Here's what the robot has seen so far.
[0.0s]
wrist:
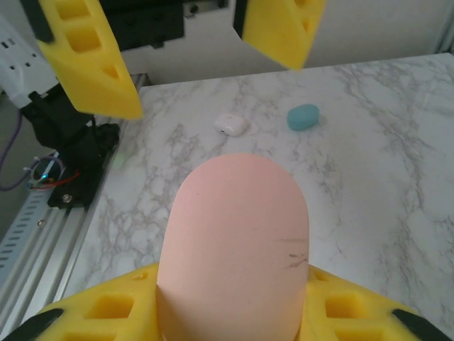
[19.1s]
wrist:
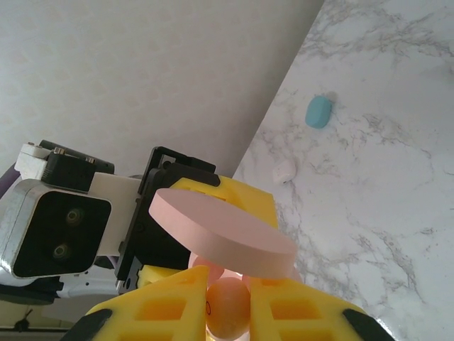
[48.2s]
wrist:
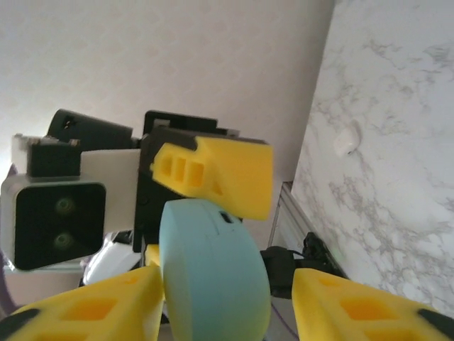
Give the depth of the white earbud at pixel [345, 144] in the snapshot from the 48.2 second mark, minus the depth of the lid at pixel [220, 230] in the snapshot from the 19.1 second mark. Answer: 16.2 in
